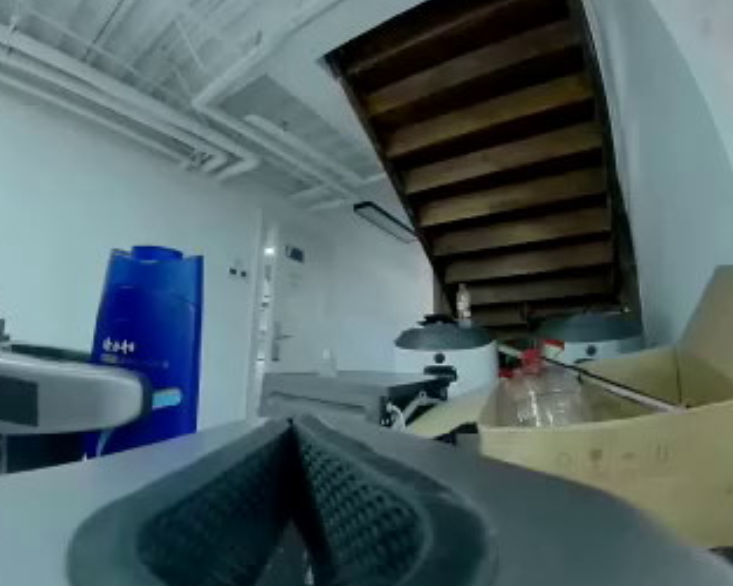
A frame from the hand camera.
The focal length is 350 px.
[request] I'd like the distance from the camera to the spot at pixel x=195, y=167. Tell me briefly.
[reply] 2.35 m from the camera.
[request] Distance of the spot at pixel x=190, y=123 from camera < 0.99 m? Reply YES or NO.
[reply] NO
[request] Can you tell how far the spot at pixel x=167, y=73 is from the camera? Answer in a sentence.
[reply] The camera is 1.76 m from the spot at pixel x=167, y=73.
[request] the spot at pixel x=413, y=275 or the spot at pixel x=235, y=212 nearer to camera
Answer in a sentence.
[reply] The spot at pixel x=235, y=212 sits closer.
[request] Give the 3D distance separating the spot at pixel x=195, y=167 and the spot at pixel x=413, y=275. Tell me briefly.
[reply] Just about 3.55 m.
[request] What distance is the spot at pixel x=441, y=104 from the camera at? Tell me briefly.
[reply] Roughly 1.77 m from the viewpoint.
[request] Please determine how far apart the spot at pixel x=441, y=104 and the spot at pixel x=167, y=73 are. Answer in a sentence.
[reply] It's about 1.73 m.
